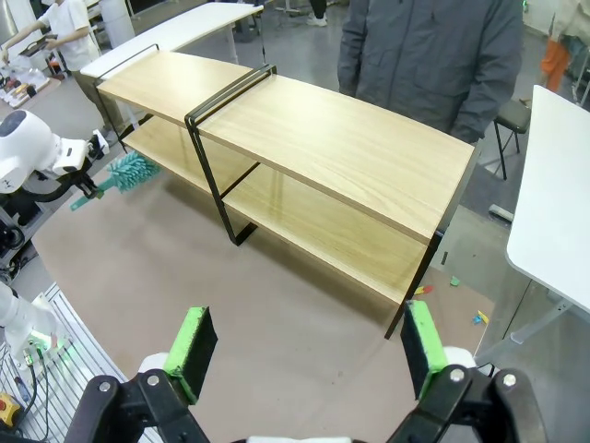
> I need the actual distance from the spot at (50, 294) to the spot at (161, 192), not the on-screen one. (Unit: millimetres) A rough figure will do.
approx 544 millimetres
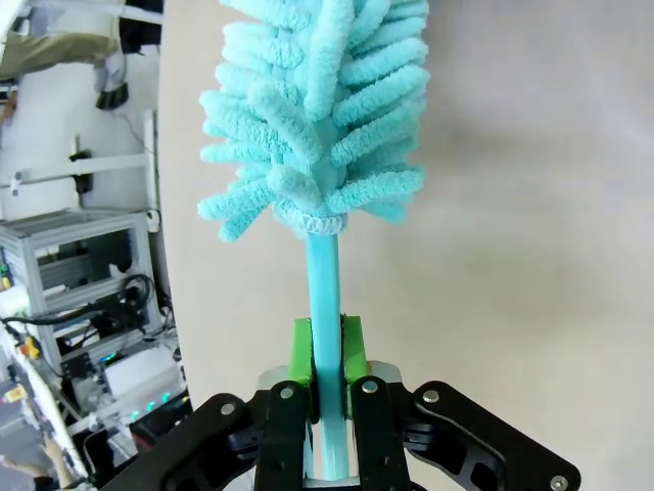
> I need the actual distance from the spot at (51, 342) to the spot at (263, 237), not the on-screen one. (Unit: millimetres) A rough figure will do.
approx 1479 millimetres
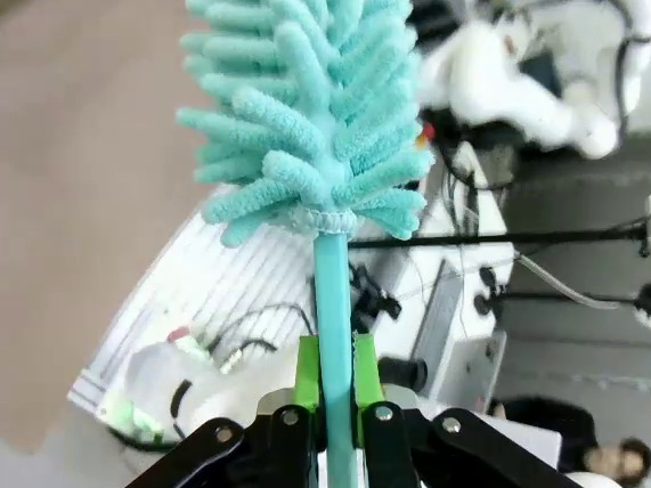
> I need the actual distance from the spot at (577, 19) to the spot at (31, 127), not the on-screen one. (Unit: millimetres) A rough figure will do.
approx 3247 millimetres
